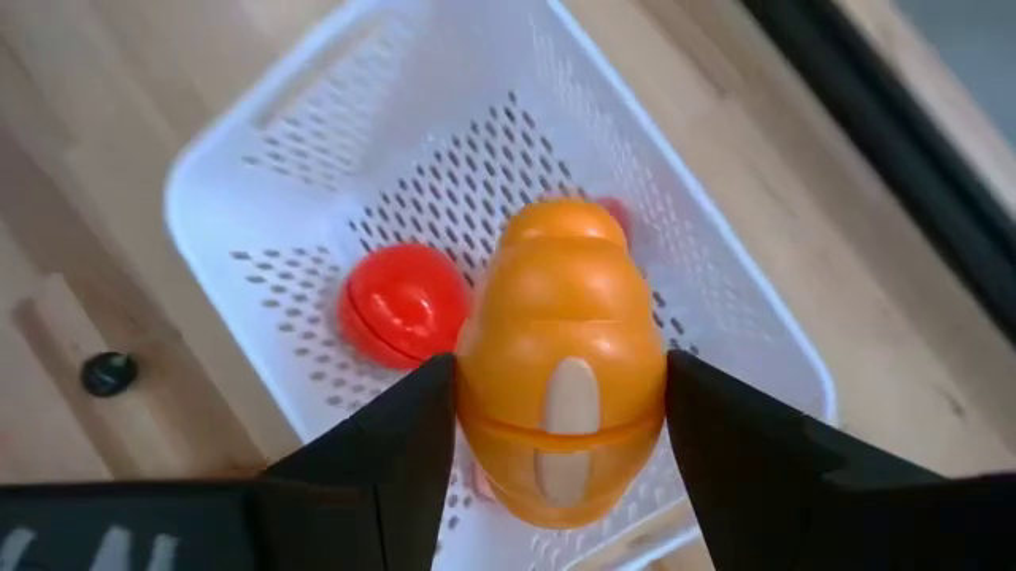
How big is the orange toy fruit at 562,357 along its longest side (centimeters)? 6.6 centimeters
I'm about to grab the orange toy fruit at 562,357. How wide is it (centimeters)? 3.9 centimeters
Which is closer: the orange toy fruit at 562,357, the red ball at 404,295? the orange toy fruit
